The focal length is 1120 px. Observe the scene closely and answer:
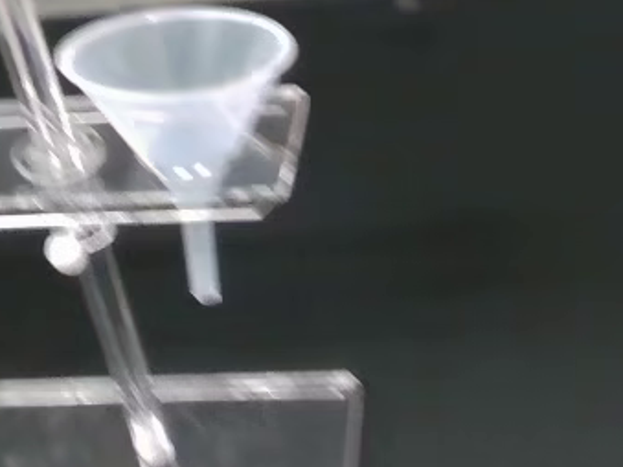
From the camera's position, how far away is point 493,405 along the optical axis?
571mm

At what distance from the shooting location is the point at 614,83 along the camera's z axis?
793 mm

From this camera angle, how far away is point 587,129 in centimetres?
75.2

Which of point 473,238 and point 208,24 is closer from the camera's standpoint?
point 208,24

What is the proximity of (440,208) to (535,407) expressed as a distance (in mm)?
175

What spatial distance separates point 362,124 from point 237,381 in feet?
0.836

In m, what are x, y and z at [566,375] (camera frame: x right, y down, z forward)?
(0.131, 0.073, 0.579)

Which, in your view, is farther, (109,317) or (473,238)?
(473,238)

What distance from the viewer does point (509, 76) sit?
2.684 feet

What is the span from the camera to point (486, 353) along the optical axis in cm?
59.9

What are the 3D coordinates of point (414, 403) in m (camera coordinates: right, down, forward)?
(0.053, 0.087, 0.579)

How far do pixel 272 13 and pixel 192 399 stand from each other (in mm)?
445

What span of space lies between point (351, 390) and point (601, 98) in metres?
0.317

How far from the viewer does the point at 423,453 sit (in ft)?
1.812

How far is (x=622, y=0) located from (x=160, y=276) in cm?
44.7

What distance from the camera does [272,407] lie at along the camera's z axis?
23.17 inches

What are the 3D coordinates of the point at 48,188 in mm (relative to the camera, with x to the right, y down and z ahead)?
(-102, -18, 441)

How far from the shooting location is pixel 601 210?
2.236 ft

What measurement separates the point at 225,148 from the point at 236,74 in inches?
1.58

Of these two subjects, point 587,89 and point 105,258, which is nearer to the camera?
point 105,258

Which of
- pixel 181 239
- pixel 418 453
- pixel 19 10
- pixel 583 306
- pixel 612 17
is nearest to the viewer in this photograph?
pixel 19 10

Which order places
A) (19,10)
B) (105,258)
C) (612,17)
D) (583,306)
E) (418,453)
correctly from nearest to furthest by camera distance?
(19,10)
(105,258)
(418,453)
(583,306)
(612,17)

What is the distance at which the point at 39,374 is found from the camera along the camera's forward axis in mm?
636
